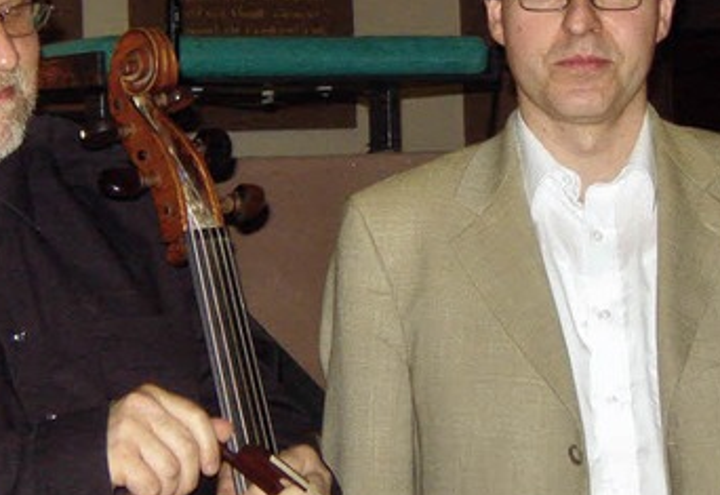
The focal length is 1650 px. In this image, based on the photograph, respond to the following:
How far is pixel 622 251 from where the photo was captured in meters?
2.11

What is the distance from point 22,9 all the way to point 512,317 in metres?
0.70

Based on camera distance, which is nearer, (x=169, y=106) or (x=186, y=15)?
(x=169, y=106)

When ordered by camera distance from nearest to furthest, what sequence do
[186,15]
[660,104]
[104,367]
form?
[104,367] < [186,15] < [660,104]

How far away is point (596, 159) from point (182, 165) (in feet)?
1.75

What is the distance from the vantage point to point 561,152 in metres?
2.15

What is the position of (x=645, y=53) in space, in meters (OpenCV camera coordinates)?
(0.36, -0.24, 2.11)

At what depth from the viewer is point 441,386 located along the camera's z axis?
207cm

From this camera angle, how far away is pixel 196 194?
2.00 meters

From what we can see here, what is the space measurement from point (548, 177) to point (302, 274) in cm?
91

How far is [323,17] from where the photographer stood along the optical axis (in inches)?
241

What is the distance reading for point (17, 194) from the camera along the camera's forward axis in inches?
81.6

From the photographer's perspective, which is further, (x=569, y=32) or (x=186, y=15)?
(x=186, y=15)

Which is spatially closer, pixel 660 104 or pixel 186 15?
pixel 186 15

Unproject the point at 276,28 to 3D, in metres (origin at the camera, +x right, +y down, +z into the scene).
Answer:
(-0.30, -0.79, 5.97)

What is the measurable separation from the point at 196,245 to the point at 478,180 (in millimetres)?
403

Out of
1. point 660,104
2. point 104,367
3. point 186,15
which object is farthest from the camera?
point 660,104

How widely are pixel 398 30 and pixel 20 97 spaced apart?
4.59m

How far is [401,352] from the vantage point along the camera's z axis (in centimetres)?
210

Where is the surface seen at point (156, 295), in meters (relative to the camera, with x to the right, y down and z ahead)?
(-0.26, 0.06, 2.09)

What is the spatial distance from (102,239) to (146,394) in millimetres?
446

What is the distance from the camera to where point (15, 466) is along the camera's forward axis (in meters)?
1.72

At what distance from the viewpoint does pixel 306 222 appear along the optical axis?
2967 mm
